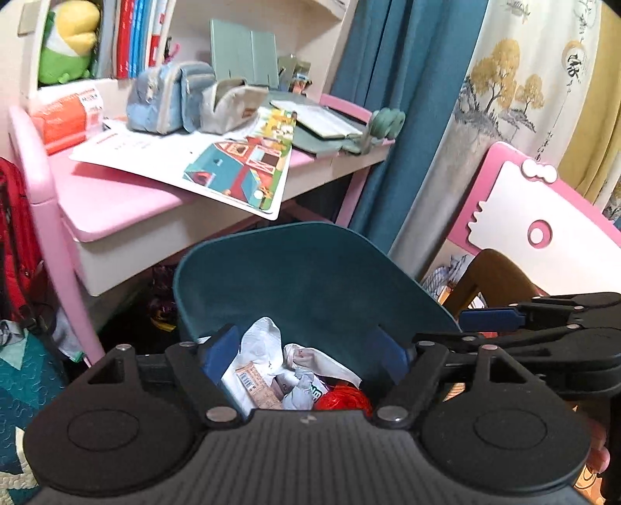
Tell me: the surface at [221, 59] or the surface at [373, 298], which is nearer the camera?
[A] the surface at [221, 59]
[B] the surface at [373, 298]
[B]
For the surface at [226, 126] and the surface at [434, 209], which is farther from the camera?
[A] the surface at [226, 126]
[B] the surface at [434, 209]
[B]
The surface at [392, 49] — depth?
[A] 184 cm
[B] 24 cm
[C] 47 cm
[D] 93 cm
[D]
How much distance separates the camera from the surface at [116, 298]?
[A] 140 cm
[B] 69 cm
[B]
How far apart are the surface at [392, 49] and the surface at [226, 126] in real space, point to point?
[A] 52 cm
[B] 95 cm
[B]
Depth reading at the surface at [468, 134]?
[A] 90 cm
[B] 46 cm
[A]
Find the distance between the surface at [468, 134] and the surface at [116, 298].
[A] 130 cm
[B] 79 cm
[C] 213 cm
[A]
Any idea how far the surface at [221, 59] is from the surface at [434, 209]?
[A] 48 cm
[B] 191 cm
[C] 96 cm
[C]
